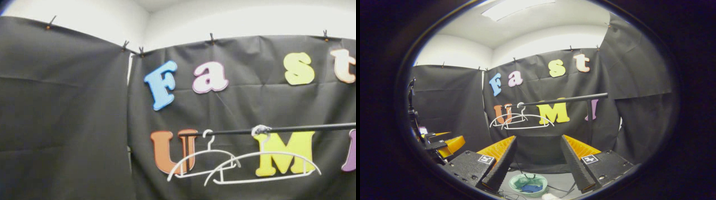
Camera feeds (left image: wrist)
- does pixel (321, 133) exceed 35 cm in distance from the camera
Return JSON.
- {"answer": true}
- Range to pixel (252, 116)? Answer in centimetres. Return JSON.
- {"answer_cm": 90.6}
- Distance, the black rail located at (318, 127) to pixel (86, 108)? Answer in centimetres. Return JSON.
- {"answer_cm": 107.3}
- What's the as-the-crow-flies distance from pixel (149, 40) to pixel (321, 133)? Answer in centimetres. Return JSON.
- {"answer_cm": 198.0}
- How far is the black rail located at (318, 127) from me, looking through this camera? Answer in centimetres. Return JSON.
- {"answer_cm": 32.7}
